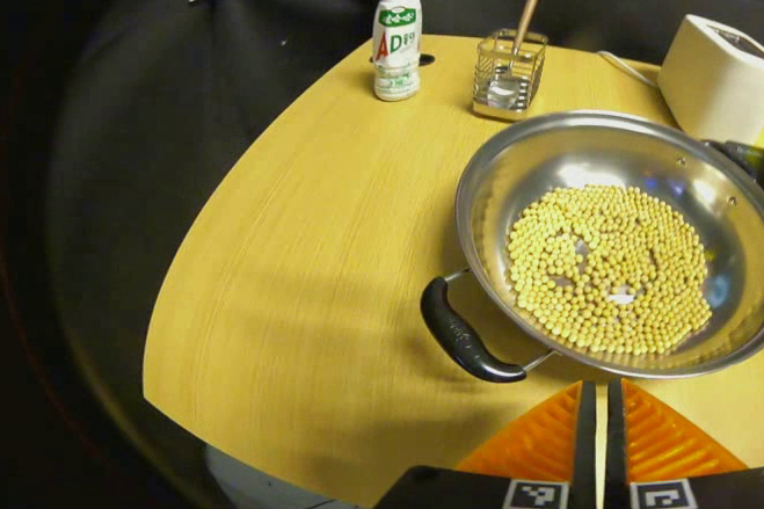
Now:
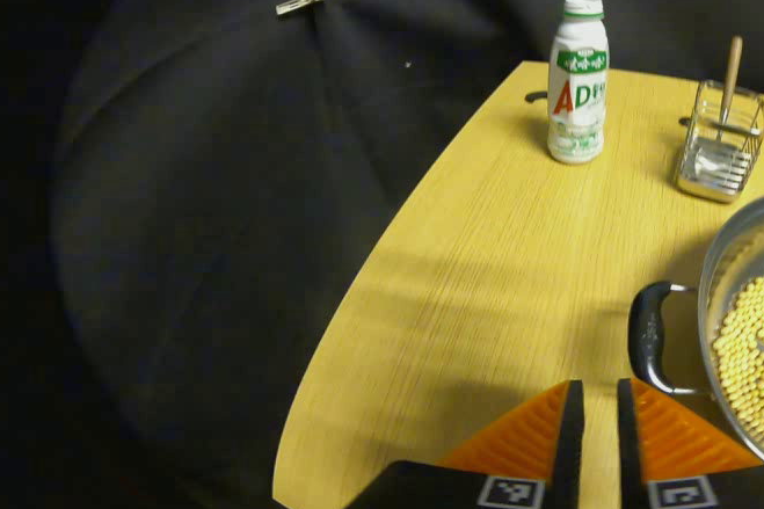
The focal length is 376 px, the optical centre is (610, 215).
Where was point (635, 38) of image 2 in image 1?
[479, 11]
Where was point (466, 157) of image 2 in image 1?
[315, 100]
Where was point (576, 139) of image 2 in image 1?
[392, 79]
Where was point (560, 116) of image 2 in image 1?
[379, 61]
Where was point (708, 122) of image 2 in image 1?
[485, 54]
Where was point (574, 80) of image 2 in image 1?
[389, 31]
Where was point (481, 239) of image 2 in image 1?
[313, 151]
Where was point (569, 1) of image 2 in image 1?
out of view
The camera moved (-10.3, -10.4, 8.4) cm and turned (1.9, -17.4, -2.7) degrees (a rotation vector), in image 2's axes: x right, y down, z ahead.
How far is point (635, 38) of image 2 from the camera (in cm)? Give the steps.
Match in image 1: (479, 11)
Lens distortion: too large to triangulate
Depth ~ 63.0 cm
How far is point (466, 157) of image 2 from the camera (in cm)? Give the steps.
Match in image 1: (315, 100)
Lens distortion: too large to triangulate
Depth ~ 38.5 cm
